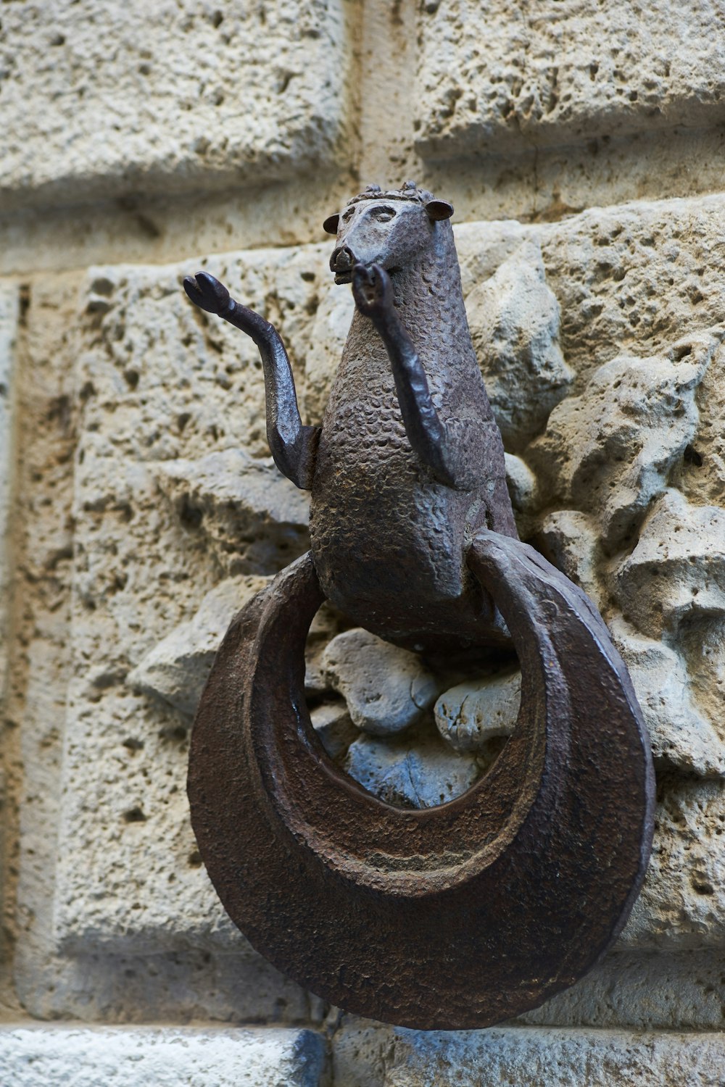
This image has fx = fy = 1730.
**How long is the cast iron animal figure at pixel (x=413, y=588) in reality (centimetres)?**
37.0 cm.

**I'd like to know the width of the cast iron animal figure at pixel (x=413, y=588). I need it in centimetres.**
18.2 cm.

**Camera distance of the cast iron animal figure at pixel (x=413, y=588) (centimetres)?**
75.6 cm.

